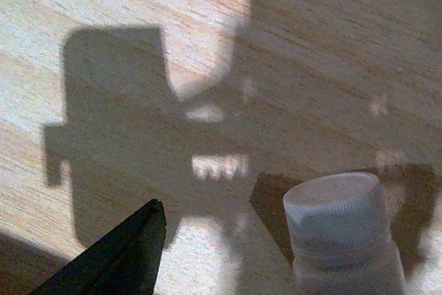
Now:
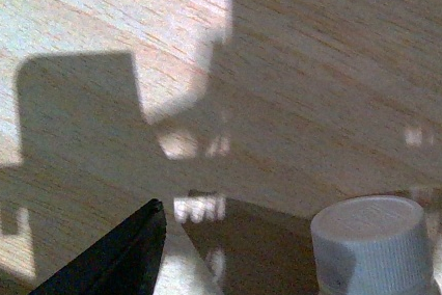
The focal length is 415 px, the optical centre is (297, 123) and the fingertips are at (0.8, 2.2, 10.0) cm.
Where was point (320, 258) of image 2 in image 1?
[290, 223]
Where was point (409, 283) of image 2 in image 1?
[363, 241]
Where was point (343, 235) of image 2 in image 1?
[306, 202]
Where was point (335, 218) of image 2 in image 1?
[303, 190]
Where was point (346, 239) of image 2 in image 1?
[306, 205]
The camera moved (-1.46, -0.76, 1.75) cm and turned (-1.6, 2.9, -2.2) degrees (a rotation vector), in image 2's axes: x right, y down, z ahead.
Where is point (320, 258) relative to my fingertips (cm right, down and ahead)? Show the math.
Match in image 1: (290, 223)
Lens distortion: small
Corrected for the turn = (290, 223) rotated by (1.6, -2.9, 2.2) degrees = (265, 210)
Disparity in x = 265 - 320 = -55 px
Pixels from centre = 265 - 297 = -32 px
Depth = (focal length * move right - pixels from centre * move ahead) / disparity = (415 * (-1.46) - (-32) * 1.75) / (-55) = (-605.9 - (-56)) / (-55) = -549.9 / (-55) = 10.0 cm
Right of the camera = (x - centre x) * depth / focal length = (320 - 297) * 10.0 / 415 = 0.6 cm
Down from the camera = (y - centre y) * depth / focal length = (258 - 123) * 10.0 / 415 = 3.3 cm
From the fingertips = (right, down, depth) - fingertips = (0.6, 3.3, 10.0) - (0.8, 2.2, 10.0) = (-0.2, 1.1, 0.0) cm
Between the fingers? yes
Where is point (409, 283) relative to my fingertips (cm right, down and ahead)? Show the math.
Match in image 1: (363, 241)
Lens distortion: small
Corrected for the turn = (363, 241) rotated by (1.6, -2.9, 2.2) degrees = (337, 230)
Disparity in x = 337 - 409 = -72 px
Pixels from centre = 337 - 297 = 40 px
Depth = (focal length * move right - pixels from centre * move ahead) / disparity = (415 * (-1.46) - 40 * 1.75) / (-72) = (-605.9 - 70) / (-72) = -675.9 / (-72) = 9.4 cm
Right of the camera = (x - centre x) * depth / focal length = (409 - 297) * 9.4 / 415 = 2.5 cm
Down from the camera = (y - centre y) * depth / focal length = (283 - 123) * 9.4 / 415 = 3.6 cm
From the fingertips = (right, down, depth) - fingertips = (2.5, 3.6, 9.4) - (0.8, 2.2, 10.0) = (1.7, 1.4, -0.6) cm
Between the fingers? yes
